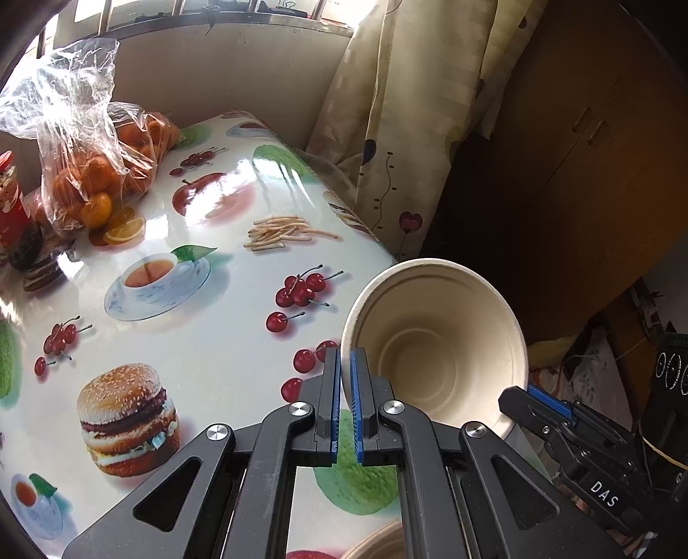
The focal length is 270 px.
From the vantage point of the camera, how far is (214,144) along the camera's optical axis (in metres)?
0.317

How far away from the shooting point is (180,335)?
0.180 m

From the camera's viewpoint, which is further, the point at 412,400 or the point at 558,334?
the point at 558,334

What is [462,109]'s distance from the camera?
30.6cm

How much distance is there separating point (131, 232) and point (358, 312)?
0.252 metres

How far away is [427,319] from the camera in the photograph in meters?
0.183

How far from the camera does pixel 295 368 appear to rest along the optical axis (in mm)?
197

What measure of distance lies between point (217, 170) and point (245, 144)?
0.071 meters

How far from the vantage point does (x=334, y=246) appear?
0.873 ft

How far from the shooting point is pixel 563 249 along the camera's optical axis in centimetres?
56.6

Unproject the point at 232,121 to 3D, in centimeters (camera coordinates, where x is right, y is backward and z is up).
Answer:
(-18.5, -35.4, 28.3)

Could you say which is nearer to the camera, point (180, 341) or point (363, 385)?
point (363, 385)

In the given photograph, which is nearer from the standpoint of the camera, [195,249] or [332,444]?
[332,444]

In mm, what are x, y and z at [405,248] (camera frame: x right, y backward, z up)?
(118, -480, 76)

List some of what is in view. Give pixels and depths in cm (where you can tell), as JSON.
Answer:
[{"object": "beige paper bowl", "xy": [434, 344], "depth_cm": 18.6}, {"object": "patterned curtain", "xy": [399, 128], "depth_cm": 34.5}, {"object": "dark wooden cabinet", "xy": [580, 150]}, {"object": "desk", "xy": [206, 344], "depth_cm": 18.4}, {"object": "red-lidded jar", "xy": [10, 201]}]

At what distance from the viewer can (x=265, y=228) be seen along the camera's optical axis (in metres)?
0.259

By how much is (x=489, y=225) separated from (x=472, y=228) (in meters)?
0.060

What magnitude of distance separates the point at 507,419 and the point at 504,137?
2.633 feet
